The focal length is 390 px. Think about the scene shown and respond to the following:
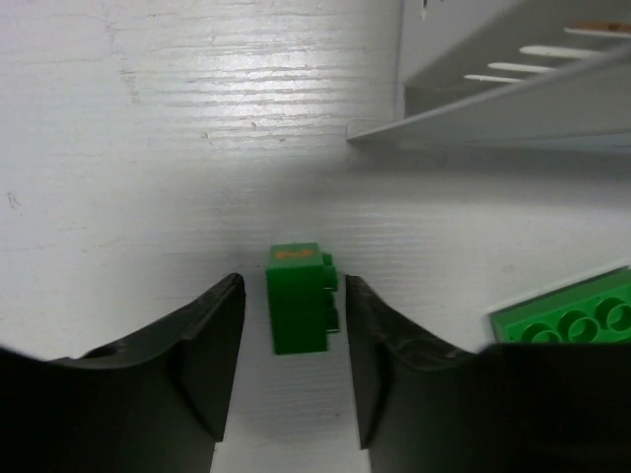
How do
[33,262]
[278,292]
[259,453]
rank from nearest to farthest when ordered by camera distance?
[278,292] → [33,262] → [259,453]

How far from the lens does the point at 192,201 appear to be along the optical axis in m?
0.151

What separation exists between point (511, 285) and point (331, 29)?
0.125 metres

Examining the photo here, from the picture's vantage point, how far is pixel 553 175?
6.00 inches

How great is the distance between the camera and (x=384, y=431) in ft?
0.242

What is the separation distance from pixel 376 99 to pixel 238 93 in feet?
0.169

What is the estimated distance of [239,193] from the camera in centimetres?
15.1

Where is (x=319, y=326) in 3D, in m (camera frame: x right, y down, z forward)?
(0.004, 0.030, 0.136)

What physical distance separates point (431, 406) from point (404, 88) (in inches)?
4.78

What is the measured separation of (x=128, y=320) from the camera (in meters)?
0.162

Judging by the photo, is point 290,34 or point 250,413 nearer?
point 290,34

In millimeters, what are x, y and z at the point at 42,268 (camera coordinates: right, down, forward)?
(-108, 12, 156)

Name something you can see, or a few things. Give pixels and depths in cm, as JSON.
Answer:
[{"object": "small green block", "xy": [298, 319], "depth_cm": 13.5}]

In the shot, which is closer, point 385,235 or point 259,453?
point 385,235

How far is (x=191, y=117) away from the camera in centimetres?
14.4

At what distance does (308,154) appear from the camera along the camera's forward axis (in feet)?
0.486

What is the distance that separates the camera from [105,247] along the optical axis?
0.155m

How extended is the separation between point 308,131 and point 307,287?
5.9 cm
